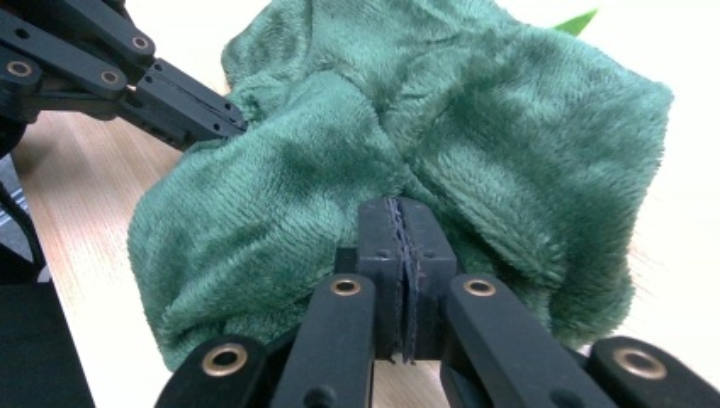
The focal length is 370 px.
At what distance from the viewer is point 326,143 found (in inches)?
4.58

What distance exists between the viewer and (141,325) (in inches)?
5.64

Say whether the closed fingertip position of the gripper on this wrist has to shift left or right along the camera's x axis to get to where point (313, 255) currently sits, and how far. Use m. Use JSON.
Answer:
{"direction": "left", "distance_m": 0.020}

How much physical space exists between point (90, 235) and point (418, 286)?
0.552ft

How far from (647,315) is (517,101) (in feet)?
0.255

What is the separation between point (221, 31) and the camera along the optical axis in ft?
0.777

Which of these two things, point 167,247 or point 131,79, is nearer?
point 167,247

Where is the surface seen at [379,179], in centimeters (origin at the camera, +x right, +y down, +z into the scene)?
(0.6, -0.7, 10.9)

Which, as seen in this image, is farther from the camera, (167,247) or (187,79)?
(187,79)

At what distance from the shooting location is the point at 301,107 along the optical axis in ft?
0.401

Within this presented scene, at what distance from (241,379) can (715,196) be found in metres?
0.162

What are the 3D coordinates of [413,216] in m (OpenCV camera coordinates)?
(0.013, 0.003, 0.092)

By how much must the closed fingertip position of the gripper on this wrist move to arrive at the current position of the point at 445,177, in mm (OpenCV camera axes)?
(18, -14, 1)

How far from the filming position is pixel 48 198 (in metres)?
0.189

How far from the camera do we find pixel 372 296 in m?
0.066

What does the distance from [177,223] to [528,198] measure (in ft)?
0.346

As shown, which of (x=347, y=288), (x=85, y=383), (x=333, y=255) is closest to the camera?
(x=347, y=288)

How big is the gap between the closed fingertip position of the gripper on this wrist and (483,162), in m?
0.035

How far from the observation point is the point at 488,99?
0.114m

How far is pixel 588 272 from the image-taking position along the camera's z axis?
102 mm

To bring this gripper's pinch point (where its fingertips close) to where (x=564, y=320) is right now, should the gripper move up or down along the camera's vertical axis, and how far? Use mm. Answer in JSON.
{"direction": "down", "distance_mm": 23}

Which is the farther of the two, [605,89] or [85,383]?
[85,383]

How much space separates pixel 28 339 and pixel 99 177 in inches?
3.11

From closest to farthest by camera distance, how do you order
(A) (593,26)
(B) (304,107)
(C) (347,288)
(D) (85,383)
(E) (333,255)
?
(C) (347,288) → (E) (333,255) → (B) (304,107) → (D) (85,383) → (A) (593,26)

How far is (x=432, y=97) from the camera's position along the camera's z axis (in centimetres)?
11.7

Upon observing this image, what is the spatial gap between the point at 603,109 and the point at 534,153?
0.020 metres

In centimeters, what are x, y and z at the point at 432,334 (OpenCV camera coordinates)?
(1.5, 2.7, 7.7)
